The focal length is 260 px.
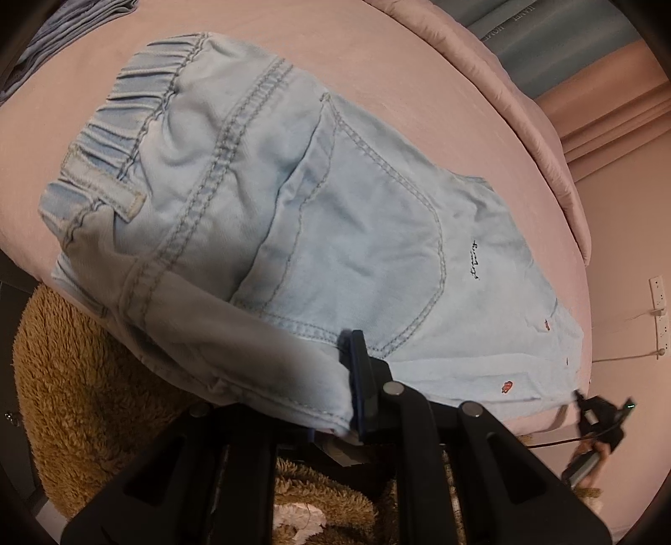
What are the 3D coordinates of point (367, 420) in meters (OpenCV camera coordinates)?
(0.008, 0.042, 0.065)

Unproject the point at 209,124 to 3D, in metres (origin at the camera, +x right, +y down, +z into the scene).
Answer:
(-0.062, -0.073, 0.098)

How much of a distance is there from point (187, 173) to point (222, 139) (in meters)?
0.024

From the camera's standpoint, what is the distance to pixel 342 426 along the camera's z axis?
67 millimetres

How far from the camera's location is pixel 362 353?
94 millimetres

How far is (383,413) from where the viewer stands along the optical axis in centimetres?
6.8

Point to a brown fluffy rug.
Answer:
(84, 398)

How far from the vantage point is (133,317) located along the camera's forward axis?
2.70 inches

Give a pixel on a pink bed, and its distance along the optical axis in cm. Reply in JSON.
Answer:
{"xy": [419, 84], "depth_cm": 25.0}

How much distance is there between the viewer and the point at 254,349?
0.071m

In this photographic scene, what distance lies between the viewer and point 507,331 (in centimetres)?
19.5

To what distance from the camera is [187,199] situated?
0.298 ft

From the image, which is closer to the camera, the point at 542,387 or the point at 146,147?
the point at 146,147

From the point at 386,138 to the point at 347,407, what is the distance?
6.49 inches

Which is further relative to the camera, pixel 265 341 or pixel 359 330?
pixel 359 330

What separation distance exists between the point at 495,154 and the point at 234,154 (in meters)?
0.386

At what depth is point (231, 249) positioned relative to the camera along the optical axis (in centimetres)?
9.8

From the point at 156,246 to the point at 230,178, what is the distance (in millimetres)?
43

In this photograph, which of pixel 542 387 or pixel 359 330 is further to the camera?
pixel 542 387
